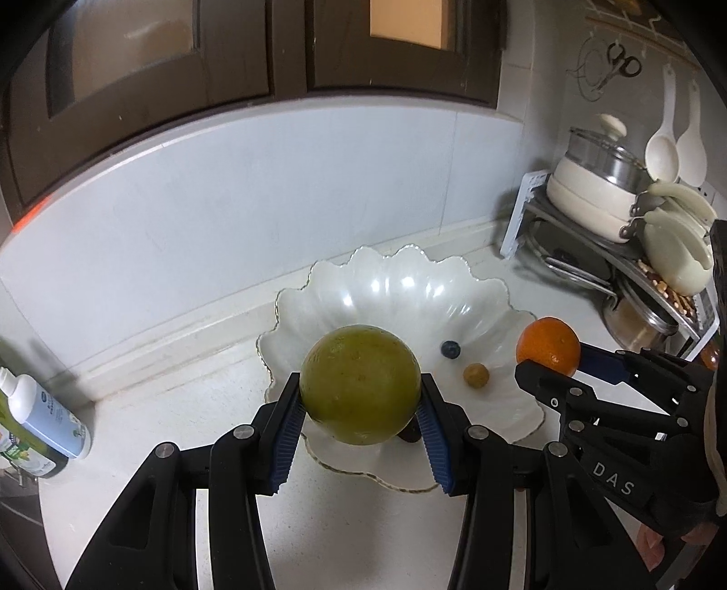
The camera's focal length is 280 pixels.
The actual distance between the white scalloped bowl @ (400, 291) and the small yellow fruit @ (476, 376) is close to 14.5 cm.
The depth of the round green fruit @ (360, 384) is 8.6 cm.
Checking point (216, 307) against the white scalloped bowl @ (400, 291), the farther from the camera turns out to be the white scalloped bowl @ (400, 291).
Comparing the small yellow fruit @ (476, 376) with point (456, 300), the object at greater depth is point (456, 300).
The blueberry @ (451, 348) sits 30.1 cm from the camera.
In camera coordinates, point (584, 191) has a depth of 28.0 cm.
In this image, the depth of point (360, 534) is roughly 18.5 cm.
